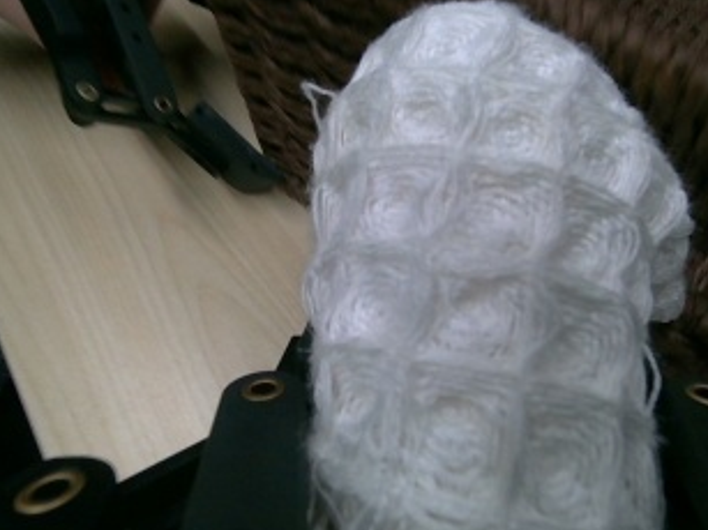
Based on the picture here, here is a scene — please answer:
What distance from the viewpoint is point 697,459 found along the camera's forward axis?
5.7 cm

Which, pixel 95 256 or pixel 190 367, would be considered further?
pixel 95 256

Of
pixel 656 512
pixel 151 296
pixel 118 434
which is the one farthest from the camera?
pixel 151 296

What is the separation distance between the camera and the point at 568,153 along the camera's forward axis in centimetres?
6.5

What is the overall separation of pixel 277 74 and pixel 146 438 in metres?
0.122

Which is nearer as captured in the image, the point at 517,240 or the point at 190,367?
the point at 517,240

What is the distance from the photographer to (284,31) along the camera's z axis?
0.443 feet

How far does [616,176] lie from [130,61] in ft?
0.559

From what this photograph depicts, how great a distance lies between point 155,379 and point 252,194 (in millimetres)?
82

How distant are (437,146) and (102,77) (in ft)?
0.516

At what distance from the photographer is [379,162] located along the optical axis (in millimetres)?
69

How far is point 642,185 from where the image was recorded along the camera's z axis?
6.6 centimetres

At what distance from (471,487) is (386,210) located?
3.6 centimetres

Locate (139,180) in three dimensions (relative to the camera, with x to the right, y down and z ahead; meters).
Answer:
(-0.091, -0.036, 0.226)

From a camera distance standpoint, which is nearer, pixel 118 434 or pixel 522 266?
pixel 522 266

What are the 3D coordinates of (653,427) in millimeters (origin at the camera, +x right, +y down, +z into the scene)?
(41, 22, 64)

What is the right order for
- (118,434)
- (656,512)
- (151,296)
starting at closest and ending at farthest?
1. (656,512)
2. (118,434)
3. (151,296)

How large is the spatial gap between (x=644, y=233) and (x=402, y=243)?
0.111ft

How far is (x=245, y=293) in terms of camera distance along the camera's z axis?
19.3 cm

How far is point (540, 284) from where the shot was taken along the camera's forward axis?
6.1 centimetres

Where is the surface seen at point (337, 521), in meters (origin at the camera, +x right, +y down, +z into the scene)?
(-0.002, 0.031, 0.061)

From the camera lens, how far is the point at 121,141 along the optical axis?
0.240 metres

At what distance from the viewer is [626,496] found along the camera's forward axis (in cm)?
5.7
